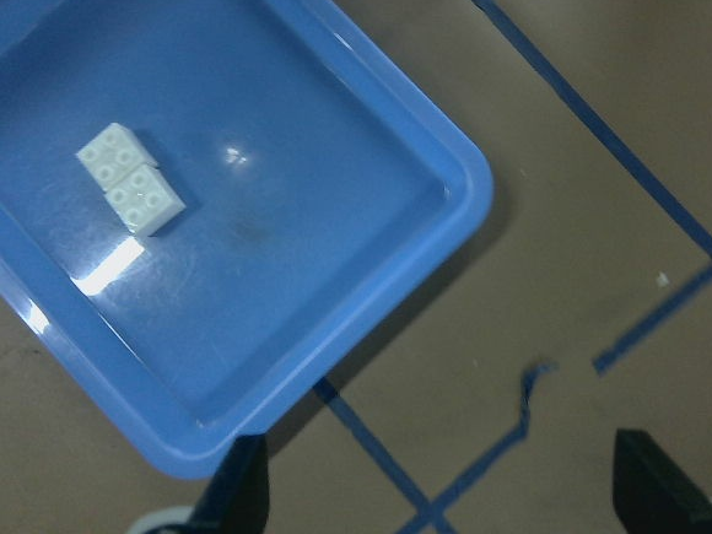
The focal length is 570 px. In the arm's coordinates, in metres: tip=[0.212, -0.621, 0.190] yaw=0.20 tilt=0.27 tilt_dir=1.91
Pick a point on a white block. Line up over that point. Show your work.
White block: at (143, 199)
Where the gripper would land: (430, 382)
Gap right in the picture ~ -0.173 m
Gap up in the picture ~ 0.116 m
Picture right, in the arm's axes = (cos(yaw), sin(yaw)) = (cos(0.20), sin(0.20)) = (0.980, 0.199)
Picture up, in the arm's axes = (-sin(yaw), cos(yaw)) = (-0.199, 0.980)
Move = gap right * picture right + gap up * picture up = -0.173 * (0.980, 0.199) + 0.116 * (-0.199, 0.980) = (-0.193, 0.079) m
New position = tip + move = (0.212, -0.621) + (-0.193, 0.079) = (0.019, -0.542) m
Distance to move = sqrt((-0.193)**2 + 0.079**2) = 0.209 m
Lined up before the move (within 0.02 m)? 0.209 >= 0.02, so no
